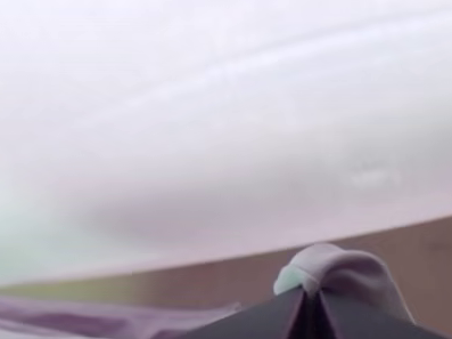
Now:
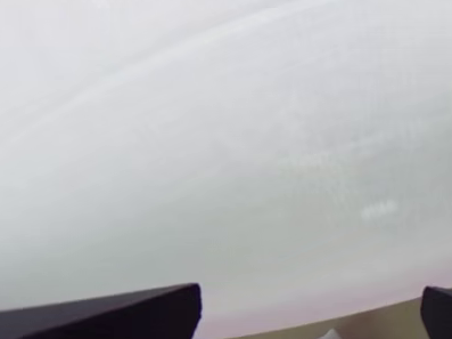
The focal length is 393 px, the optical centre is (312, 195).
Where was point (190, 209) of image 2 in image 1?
[345, 144]
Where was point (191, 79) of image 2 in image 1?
[375, 69]
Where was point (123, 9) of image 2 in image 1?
[350, 25]
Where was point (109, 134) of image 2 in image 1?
[313, 92]
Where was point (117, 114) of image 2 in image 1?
[323, 82]
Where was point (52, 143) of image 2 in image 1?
[268, 93]
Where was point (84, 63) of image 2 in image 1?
[314, 49]
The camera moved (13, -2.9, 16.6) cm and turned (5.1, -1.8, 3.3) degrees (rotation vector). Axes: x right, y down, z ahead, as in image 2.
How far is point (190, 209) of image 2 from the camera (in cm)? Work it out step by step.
Match in image 1: (345, 144)
Lens distortion: small
Corrected for the turn = (345, 144) rotated by (-5.1, 1.8, -3.3) degrees = (355, 177)
Parallax in x = 355 - 190 = 165 px
Pixels from centre = 355 - 312 = 43 px
Depth = (focal length * move right - pixels from centre * move ahead) / parallax = (393 * 13 - 43 * 16.6) / 165 = (5109 - 713.8) / 165 = 4395.2 / 165 = 26.6 cm
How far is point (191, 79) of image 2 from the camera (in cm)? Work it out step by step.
Match in image 1: (375, 69)
Lens distortion: too large to triangulate
Estimated depth ~ 19.6 cm
